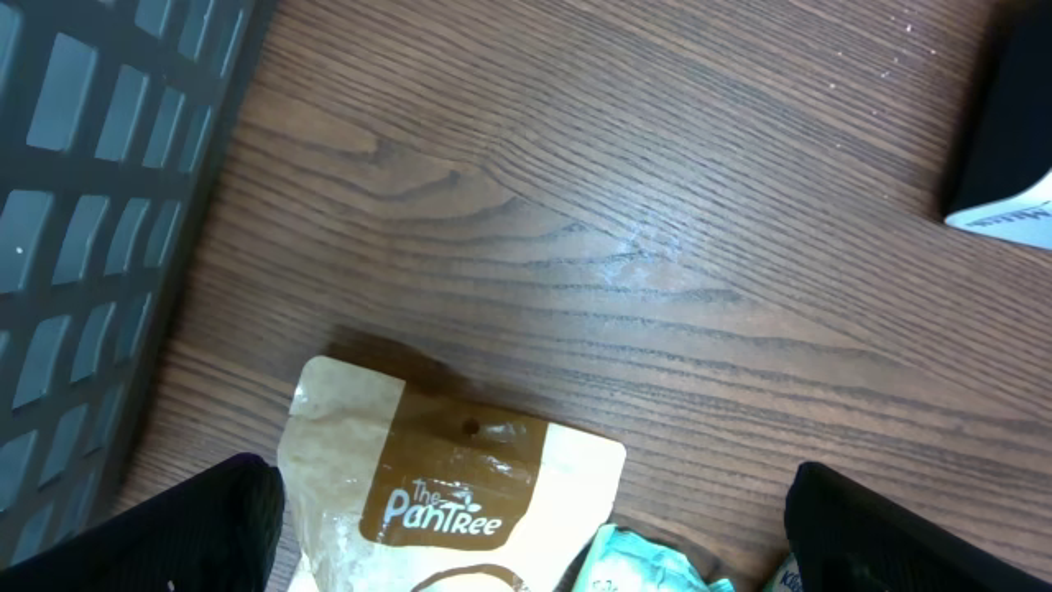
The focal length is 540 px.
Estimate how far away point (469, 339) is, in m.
0.254
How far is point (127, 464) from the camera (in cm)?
25.0
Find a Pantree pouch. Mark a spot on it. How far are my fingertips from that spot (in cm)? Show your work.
Where the fingertips would meet: at (523, 485), depth ≈ 9.5 cm
Pantree pouch: at (451, 492), depth ≈ 22.8 cm
Ahead = object depth − fingertip depth = 22.8 − 9.5 = 13.3 cm
Right of the fingertips ≈ -3.2 cm
Down from the fingertips ≈ 5.0 cm
Total distance = √(ahead² + right² + down²) = √(13.3² + (-3.2)² + 5.0²) = 14.6 cm
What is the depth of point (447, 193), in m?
0.247
